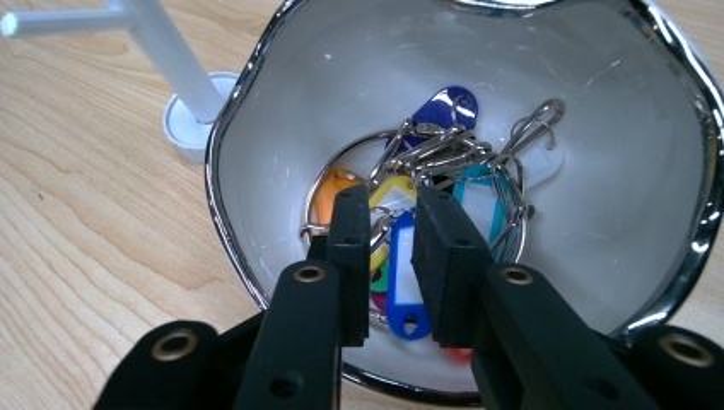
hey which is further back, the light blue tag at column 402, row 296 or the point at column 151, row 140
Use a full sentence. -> Comparing the light blue tag at column 402, row 296 with the point at column 151, row 140, the object at greater depth is the point at column 151, row 140.
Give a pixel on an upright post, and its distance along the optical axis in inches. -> column 164, row 41, 6.7 in
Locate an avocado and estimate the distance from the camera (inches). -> This image doesn't seem to have an avocado in it.
